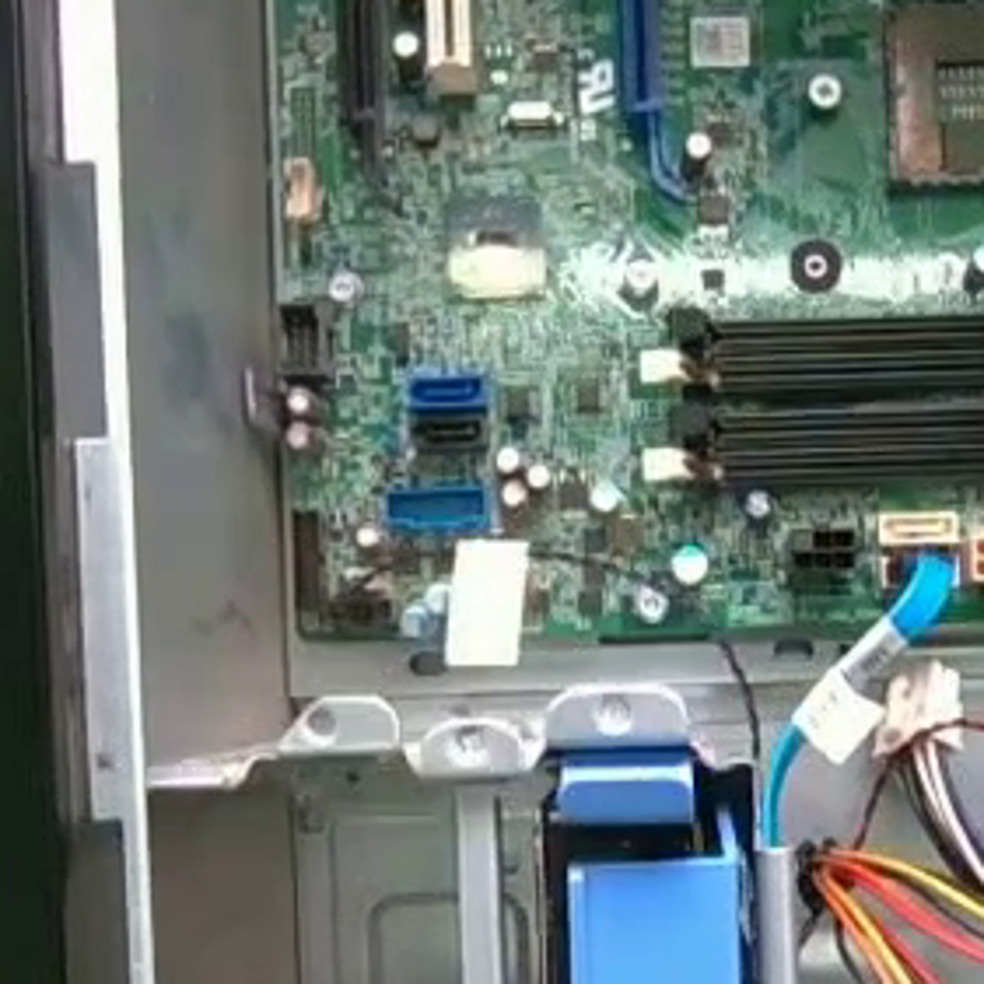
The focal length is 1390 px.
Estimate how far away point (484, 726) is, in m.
0.170
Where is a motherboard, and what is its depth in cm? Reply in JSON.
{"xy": [723, 264], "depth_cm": 31.0}
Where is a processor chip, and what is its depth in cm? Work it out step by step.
Location: (982, 68)
Endpoints: (982, 5), (982, 183)
Size in pixels = 183 - 5 = 178 px
Real size: about 4.0 cm
Distance = focal length * real size / size in pixels = 1390 * 4.0 / 178 = 31.2 cm
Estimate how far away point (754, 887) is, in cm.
18.4
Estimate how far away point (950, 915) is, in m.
0.256
